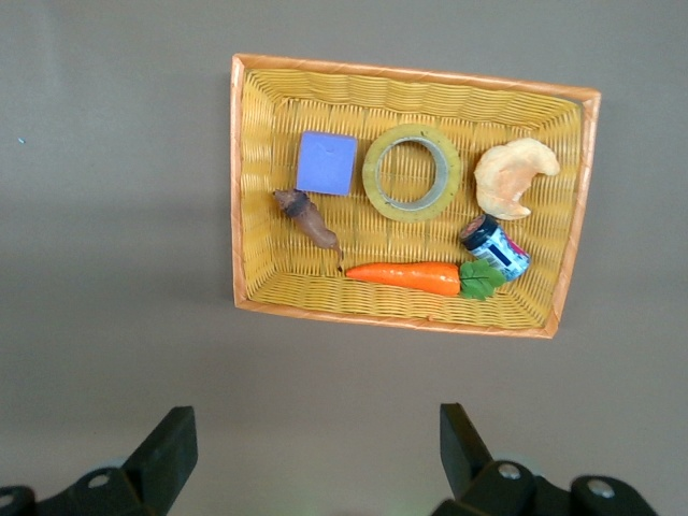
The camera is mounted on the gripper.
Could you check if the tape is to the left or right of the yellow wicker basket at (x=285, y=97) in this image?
right
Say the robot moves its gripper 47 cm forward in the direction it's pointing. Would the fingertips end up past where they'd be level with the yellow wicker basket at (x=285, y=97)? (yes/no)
yes
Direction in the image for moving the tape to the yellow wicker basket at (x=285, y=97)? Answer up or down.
up
